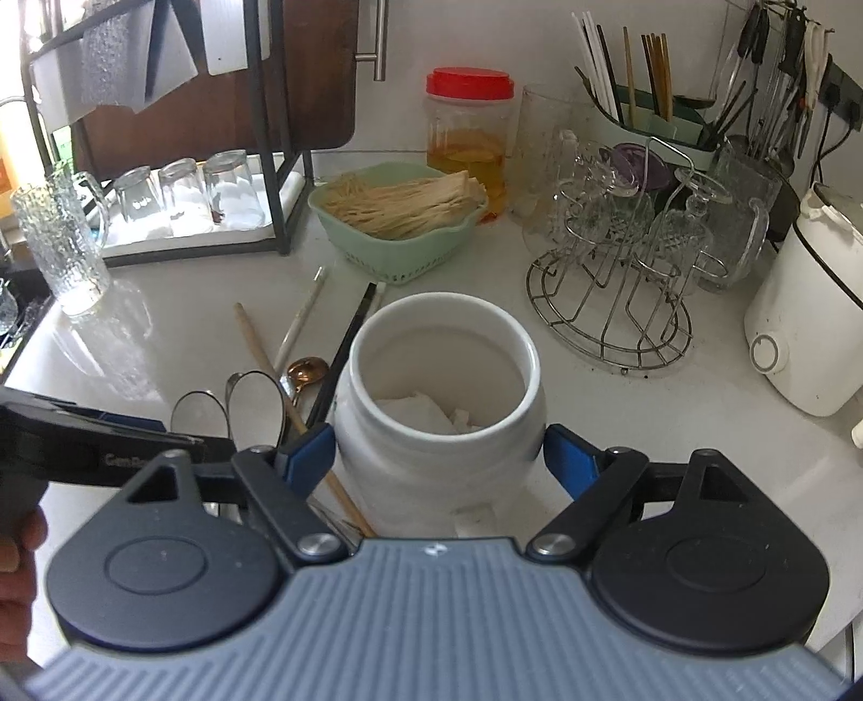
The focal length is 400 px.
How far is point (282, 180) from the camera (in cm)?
35.5
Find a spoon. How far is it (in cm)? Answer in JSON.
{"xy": [307, 371], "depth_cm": 27.9}
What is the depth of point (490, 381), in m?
0.157
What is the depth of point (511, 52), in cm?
37.3
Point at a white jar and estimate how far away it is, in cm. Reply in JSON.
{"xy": [457, 349], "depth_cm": 15.7}
